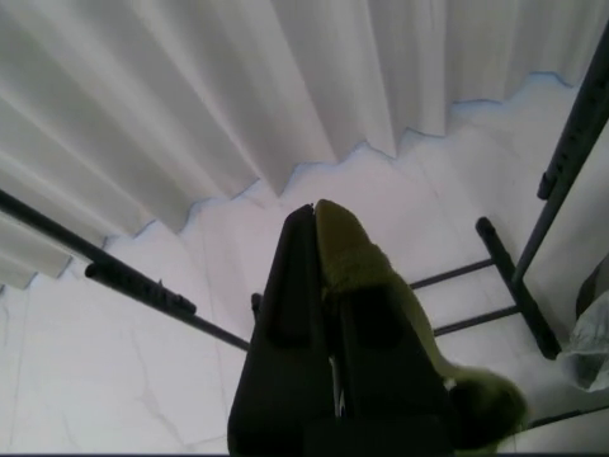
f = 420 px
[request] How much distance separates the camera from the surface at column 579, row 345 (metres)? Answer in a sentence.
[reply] The surface at column 579, row 345 has a depth from the camera of 0.69 m.
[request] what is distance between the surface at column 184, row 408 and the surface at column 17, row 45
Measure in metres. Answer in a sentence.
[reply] The surface at column 184, row 408 and the surface at column 17, row 45 are 1.06 m apart.
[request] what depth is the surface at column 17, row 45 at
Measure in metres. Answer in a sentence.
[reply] The range from the camera to the surface at column 17, row 45 is 0.87 m.
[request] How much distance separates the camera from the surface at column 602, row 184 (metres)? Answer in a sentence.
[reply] The range from the camera to the surface at column 602, row 184 is 1.20 m.
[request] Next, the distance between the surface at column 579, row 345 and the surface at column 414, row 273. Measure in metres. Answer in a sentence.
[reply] A string stretched from the surface at column 579, row 345 to the surface at column 414, row 273 would measure 0.55 m.
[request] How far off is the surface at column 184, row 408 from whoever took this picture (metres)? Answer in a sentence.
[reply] The distance from the camera to the surface at column 184, row 408 is 1.23 m.
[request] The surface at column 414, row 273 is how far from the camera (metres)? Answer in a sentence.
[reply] Judging by eye, the surface at column 414, row 273 is 1.23 m from the camera.
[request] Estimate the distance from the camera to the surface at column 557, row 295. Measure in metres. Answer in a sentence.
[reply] The distance from the camera to the surface at column 557, row 295 is 1.10 m.
